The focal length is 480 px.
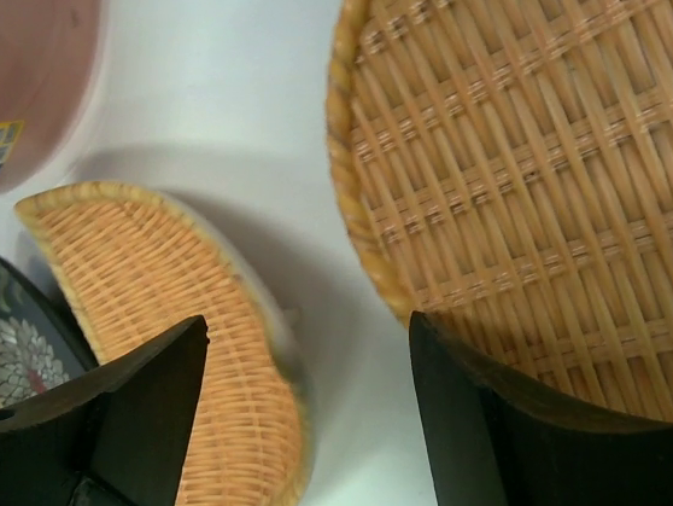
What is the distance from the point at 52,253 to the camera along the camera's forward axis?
0.899ft

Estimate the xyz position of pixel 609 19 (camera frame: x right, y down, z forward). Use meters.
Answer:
(0.066, -0.056, 0.117)

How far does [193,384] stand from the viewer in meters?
0.131

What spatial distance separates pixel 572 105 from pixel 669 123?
0.022 meters

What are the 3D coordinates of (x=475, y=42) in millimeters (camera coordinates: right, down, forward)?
(39, -59, 135)

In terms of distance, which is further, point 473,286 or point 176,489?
point 473,286

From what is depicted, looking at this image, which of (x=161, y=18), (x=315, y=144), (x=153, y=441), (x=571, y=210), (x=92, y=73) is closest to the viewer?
(x=153, y=441)

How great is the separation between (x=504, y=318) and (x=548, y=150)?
5.2cm

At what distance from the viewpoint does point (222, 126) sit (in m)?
0.214

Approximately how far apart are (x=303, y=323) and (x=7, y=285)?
27.9cm

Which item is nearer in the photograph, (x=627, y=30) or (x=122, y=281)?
(x=627, y=30)

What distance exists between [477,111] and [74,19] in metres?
0.201

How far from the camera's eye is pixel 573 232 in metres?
0.135

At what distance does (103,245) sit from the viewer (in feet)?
0.859

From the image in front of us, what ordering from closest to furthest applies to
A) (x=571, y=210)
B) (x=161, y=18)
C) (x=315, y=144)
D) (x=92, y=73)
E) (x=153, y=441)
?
(x=153, y=441), (x=571, y=210), (x=315, y=144), (x=161, y=18), (x=92, y=73)

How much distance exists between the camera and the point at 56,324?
0.346 m

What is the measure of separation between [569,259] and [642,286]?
1.9cm

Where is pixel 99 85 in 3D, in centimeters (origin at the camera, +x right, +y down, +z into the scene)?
(-13.0, -9.2, 25.8)

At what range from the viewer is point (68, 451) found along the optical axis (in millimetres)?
68

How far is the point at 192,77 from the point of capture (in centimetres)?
21.7

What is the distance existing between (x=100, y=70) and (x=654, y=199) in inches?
10.21

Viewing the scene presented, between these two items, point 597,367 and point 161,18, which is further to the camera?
point 161,18

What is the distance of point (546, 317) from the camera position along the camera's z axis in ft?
0.469
